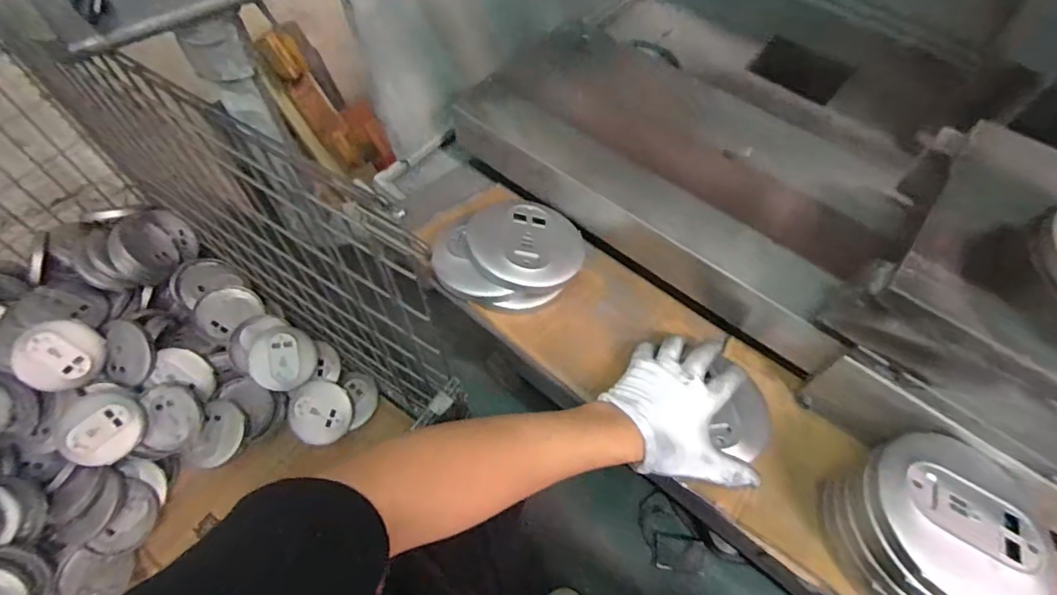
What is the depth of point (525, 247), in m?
0.577
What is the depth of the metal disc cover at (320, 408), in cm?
110.2
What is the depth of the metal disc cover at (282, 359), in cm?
111.4
